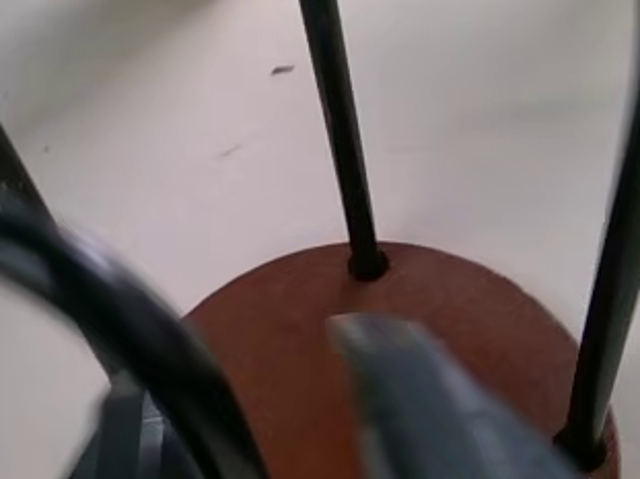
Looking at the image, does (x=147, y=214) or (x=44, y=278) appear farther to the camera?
(x=147, y=214)

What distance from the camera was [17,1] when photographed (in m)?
0.318

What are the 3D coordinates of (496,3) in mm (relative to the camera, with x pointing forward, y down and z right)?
(284, -77, 57)

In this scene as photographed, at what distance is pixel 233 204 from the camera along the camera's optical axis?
0.755 ft

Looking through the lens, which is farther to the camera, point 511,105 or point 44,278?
point 511,105

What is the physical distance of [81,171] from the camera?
0.247 metres

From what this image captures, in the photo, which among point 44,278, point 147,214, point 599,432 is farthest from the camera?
point 147,214

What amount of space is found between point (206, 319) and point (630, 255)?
0.113 m

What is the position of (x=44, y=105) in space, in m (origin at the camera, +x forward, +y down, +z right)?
(0.271, -0.046, -0.094)

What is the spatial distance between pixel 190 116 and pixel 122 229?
0.051m

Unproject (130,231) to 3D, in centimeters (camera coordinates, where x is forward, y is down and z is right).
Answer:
(22.7, -0.2, -5.4)

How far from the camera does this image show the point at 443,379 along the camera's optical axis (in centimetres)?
8.1

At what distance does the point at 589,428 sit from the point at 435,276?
2.11 inches

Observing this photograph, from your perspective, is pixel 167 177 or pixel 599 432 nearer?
pixel 599 432

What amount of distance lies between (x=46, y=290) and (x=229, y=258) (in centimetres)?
15.8

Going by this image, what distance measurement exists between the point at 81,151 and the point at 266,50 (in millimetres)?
72

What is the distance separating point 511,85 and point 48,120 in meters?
0.147

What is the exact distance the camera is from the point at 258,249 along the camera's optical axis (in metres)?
0.216

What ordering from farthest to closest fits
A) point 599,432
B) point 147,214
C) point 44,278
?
1. point 147,214
2. point 599,432
3. point 44,278

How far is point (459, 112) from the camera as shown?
24.8 cm

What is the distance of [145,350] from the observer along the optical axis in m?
0.062

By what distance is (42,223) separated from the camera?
0.058 meters

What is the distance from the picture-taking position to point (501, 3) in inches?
11.18
